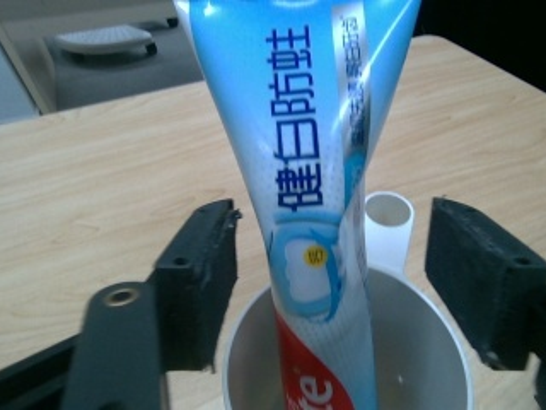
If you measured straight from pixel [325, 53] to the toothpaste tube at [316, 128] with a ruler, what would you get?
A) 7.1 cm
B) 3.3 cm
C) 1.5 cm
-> C
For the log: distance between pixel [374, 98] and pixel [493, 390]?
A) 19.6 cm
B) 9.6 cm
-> A
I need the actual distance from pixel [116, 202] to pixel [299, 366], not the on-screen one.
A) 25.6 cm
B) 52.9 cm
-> A
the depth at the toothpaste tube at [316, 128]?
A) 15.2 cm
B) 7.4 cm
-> B
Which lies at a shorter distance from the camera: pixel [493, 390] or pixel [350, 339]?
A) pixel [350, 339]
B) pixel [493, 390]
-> A
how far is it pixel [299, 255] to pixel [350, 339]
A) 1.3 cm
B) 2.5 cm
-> B
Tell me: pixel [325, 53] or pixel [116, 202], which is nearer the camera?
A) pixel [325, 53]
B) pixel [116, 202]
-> A
